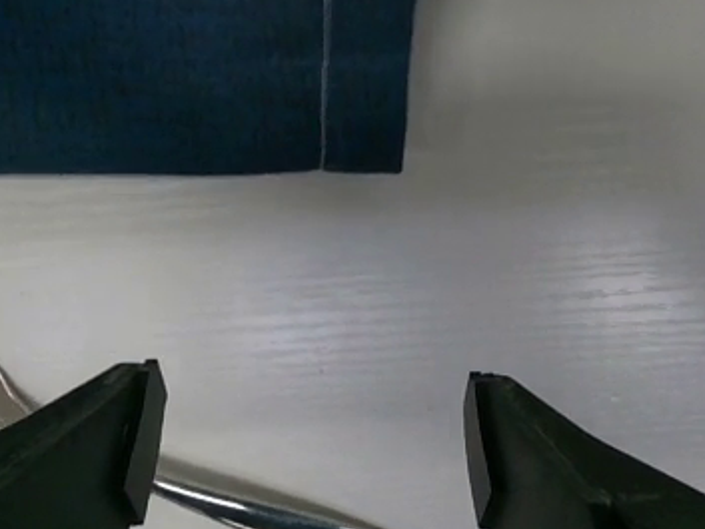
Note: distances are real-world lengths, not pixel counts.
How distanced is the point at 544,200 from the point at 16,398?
15.2cm

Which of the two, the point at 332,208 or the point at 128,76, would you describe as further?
the point at 332,208

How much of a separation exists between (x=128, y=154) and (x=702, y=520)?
0.410 ft

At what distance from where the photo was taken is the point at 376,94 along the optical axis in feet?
0.528

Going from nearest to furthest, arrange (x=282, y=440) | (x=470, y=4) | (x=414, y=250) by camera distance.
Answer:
1. (x=470, y=4)
2. (x=414, y=250)
3. (x=282, y=440)

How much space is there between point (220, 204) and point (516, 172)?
72mm

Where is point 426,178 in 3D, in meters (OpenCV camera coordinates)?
(0.018, -0.021, 0.191)

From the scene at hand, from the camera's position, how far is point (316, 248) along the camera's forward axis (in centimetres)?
19.8

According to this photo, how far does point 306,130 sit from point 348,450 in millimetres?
99

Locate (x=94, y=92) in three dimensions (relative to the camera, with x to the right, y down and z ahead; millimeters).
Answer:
(-51, -34, 155)

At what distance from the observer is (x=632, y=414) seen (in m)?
0.213

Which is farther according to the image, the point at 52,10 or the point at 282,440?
the point at 282,440

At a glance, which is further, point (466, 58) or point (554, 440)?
point (466, 58)

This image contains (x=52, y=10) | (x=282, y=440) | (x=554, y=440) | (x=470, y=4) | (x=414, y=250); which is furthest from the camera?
(x=282, y=440)

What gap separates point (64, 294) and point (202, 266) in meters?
0.038

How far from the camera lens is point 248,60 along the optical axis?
0.515 ft

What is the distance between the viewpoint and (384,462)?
0.221 metres

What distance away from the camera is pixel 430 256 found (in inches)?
7.81

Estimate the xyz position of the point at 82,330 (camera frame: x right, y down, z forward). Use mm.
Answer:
(-72, 18, 208)

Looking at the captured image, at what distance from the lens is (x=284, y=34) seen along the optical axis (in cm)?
15.5

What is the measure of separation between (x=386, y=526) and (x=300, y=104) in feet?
0.429

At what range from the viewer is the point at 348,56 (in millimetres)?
157

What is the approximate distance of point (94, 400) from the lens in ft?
0.401
